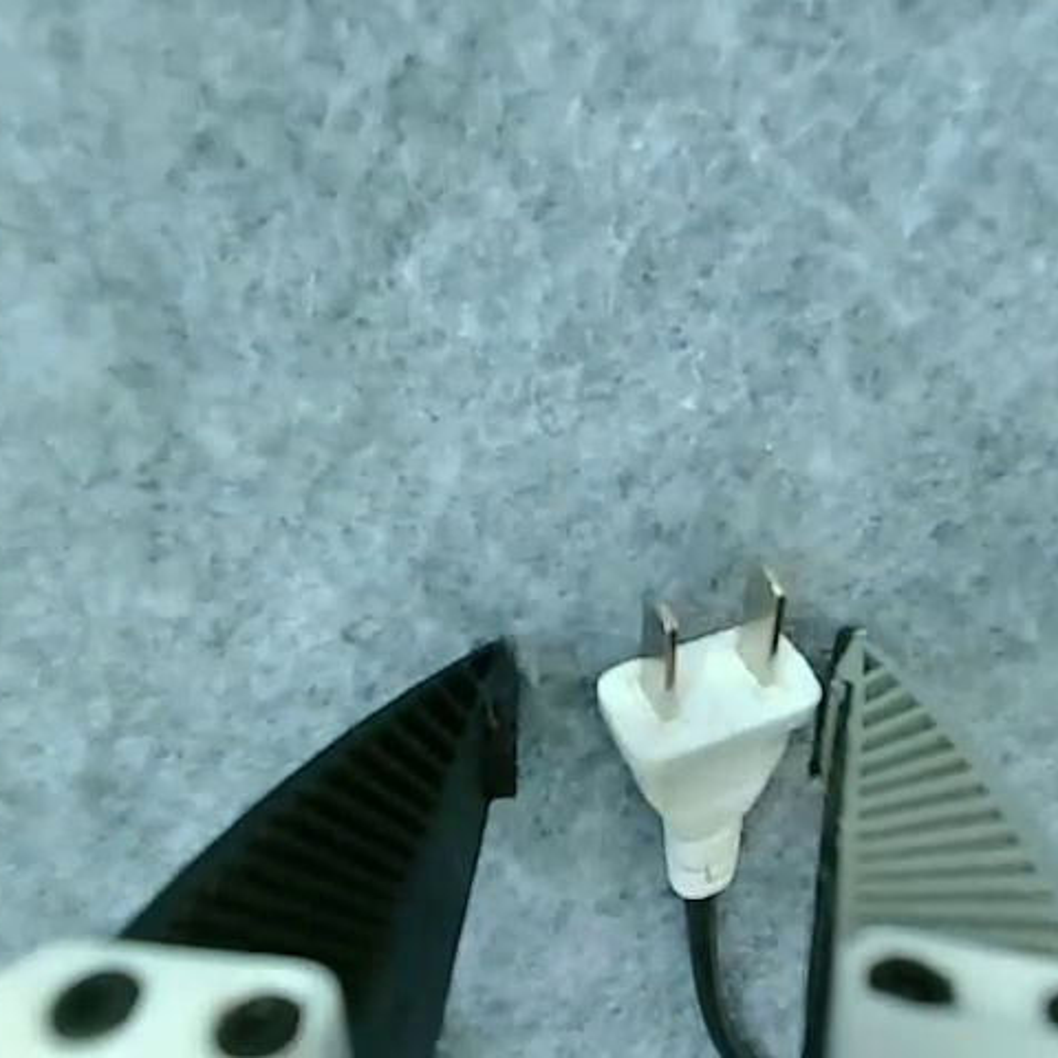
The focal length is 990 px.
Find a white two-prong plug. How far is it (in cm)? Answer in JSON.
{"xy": [710, 719], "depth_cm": 11.5}
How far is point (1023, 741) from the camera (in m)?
0.14
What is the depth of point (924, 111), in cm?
9.2
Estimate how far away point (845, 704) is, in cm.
11.2
